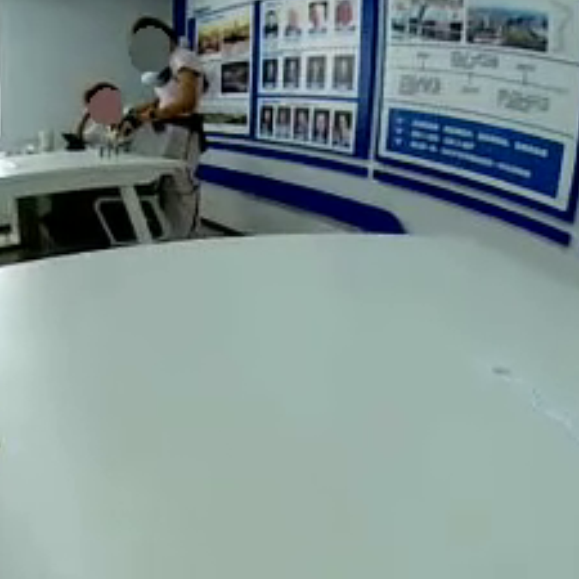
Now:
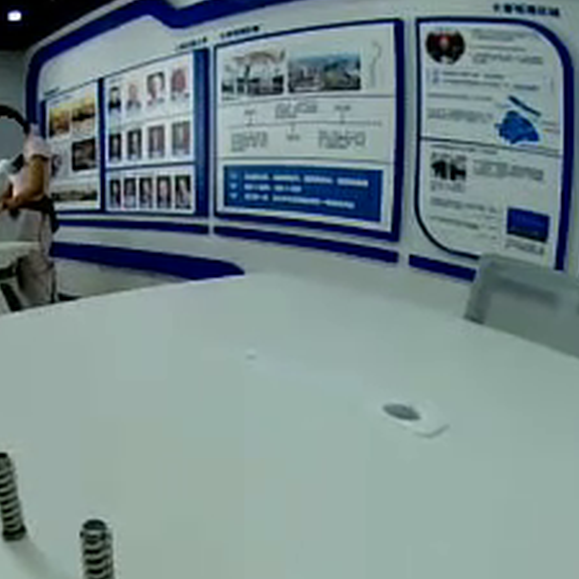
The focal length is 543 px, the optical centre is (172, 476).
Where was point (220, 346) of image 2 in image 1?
[453, 342]
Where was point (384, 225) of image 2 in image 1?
[560, 202]
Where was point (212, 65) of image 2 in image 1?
[382, 0]
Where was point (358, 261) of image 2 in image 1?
[528, 236]
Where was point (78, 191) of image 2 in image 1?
[226, 114]
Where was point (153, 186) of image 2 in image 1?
[309, 118]
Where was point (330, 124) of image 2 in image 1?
[511, 83]
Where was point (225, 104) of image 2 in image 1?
[395, 43]
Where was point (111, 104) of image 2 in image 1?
[268, 28]
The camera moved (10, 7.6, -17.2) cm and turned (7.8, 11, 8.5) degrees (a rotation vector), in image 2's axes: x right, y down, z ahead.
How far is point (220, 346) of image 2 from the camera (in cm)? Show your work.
Match in image 1: (453, 342)
Lens distortion: too large to triangulate
Depth ≈ 70.9 cm
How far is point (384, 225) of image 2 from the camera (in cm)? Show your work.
Match in image 1: (560, 202)
Lens distortion: too large to triangulate
Depth ≈ 211.8 cm
